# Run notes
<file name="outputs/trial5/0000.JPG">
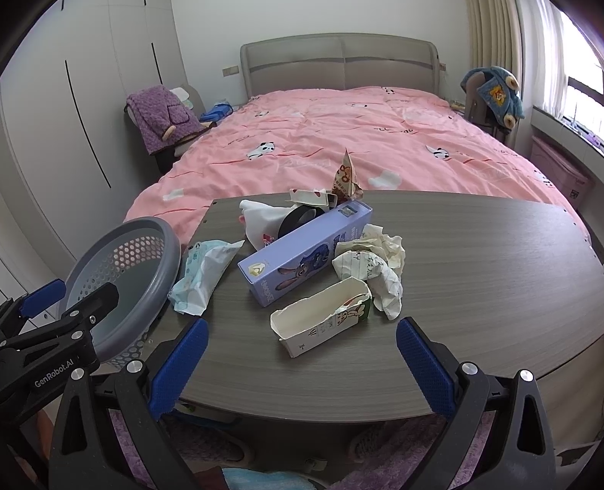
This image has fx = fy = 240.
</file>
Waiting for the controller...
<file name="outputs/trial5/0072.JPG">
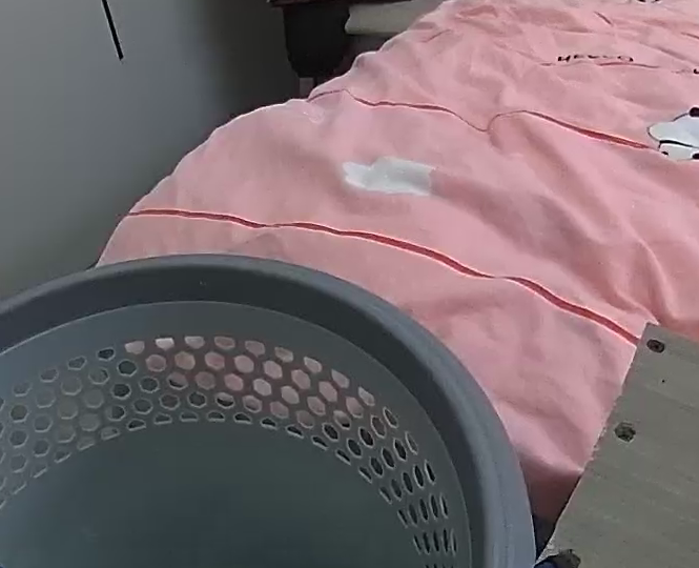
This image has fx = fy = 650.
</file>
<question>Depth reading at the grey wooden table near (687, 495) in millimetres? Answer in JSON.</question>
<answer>{"answer_mm": 187}</answer>
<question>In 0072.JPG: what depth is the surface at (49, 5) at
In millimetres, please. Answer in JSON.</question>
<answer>{"answer_mm": 1106}</answer>
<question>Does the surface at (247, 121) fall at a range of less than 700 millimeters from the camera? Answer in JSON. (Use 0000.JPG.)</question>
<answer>{"answer": false}</answer>
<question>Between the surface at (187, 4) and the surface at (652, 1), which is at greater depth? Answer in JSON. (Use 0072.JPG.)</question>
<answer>{"answer": "surface at (187, 4)"}</answer>
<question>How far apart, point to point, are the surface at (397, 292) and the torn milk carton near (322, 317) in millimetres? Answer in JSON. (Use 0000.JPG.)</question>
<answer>{"answer_mm": 74}</answer>
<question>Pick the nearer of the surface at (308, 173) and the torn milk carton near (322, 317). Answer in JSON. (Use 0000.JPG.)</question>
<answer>{"answer": "torn milk carton near (322, 317)"}</answer>
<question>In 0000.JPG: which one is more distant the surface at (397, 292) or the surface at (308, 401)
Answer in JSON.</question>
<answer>{"answer": "surface at (397, 292)"}</answer>
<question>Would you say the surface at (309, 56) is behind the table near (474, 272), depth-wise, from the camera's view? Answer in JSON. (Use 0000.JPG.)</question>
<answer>{"answer": true}</answer>
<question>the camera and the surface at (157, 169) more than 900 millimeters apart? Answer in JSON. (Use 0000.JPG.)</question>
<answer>{"answer": true}</answer>
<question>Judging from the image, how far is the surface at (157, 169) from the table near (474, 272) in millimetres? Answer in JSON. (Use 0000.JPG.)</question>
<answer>{"answer_mm": 2032}</answer>
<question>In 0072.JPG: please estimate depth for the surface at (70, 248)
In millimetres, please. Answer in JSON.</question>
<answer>{"answer_mm": 1319}</answer>
